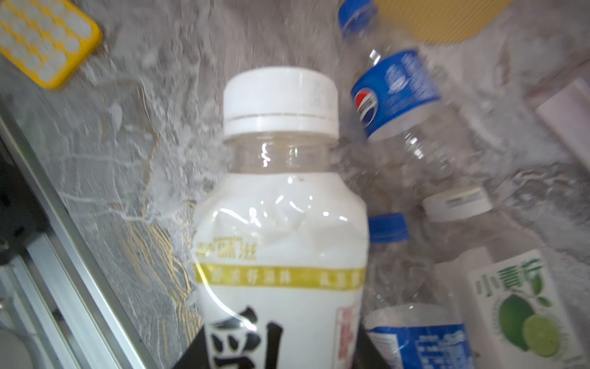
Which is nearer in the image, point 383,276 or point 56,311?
point 383,276

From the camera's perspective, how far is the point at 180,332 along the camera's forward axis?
7.18 inches

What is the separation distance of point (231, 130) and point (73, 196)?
0.24 meters

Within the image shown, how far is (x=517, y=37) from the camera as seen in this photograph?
20.8 centimetres

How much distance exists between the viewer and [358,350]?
60 millimetres

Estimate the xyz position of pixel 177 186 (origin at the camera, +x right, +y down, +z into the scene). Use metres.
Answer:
(-0.101, 0.005, 0.203)

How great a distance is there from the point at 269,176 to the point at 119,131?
230 mm

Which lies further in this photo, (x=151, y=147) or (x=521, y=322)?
(x=151, y=147)

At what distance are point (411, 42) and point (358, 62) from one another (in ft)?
0.19

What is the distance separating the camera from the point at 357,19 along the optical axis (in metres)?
0.17

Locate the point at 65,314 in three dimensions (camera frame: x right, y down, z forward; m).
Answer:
(-0.199, 0.116, 0.190)

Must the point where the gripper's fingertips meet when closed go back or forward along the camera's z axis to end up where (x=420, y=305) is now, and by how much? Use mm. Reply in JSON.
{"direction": "forward", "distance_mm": 50}

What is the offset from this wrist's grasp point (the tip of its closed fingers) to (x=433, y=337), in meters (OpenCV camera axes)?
(0.102, 0.046, 0.041)

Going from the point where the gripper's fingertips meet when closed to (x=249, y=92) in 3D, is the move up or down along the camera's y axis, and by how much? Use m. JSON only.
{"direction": "up", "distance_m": 0.077}

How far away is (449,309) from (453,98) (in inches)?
7.03

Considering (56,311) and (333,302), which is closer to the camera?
(333,302)

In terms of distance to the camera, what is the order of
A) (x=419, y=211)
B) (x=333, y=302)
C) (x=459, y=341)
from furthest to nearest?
(x=419, y=211) > (x=459, y=341) > (x=333, y=302)

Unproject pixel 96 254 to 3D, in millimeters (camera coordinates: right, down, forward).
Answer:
(-177, 66, 197)

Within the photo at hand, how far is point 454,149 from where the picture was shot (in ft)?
0.64

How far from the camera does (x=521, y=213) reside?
183 millimetres

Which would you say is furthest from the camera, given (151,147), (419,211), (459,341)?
(151,147)

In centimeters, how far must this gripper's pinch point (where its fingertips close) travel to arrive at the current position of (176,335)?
14.8

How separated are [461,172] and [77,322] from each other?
1.239 feet

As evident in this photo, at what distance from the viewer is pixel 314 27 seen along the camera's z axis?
0.731ft

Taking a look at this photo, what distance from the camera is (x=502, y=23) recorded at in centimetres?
21.1

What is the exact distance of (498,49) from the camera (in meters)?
0.21

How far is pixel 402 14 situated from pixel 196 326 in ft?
1.10
